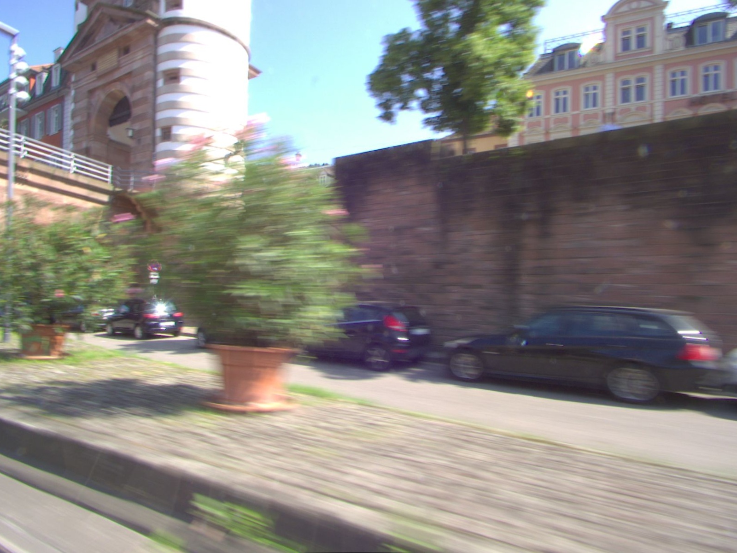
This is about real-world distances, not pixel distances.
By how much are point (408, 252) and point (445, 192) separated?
1.86m

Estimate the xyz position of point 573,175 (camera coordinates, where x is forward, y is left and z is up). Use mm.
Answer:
(10573, -4694, 2221)

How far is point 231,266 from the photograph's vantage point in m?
4.14

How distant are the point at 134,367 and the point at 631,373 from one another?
774 cm

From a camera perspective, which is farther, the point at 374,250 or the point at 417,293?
the point at 374,250

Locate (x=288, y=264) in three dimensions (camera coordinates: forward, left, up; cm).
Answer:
(433, 78, 11)

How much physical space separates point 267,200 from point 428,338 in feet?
22.2

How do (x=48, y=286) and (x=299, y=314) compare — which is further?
(x=48, y=286)

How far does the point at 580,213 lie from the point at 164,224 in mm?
9267

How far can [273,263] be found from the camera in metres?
4.00

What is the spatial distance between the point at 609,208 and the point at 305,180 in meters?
8.10

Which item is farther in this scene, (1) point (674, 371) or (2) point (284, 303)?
(1) point (674, 371)

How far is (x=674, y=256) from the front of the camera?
941cm

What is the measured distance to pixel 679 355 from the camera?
6.56 m

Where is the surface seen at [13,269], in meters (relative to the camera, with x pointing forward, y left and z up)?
(6.94, 5.57, 0.10)

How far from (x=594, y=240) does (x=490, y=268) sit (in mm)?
2402

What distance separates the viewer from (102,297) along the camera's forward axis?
7948 millimetres

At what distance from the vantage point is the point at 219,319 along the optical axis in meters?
4.38

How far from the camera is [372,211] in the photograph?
13.5m

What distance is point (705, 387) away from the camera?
6.50 m

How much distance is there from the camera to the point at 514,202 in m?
11.2

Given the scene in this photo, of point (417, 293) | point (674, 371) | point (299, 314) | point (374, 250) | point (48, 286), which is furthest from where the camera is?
point (374, 250)

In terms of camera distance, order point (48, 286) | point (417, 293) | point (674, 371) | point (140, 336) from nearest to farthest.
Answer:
point (674, 371) < point (48, 286) < point (417, 293) < point (140, 336)
